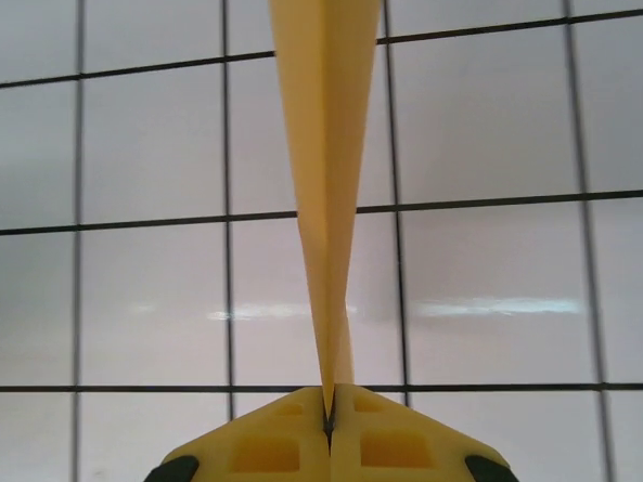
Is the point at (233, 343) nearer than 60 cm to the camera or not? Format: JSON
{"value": true}
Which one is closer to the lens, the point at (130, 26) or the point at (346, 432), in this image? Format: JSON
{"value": "point at (346, 432)"}
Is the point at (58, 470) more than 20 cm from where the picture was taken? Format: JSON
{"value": true}
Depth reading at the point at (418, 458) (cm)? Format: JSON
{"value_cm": 6.9}
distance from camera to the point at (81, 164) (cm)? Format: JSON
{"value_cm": 27.3}
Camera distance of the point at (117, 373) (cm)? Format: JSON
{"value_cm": 25.6}
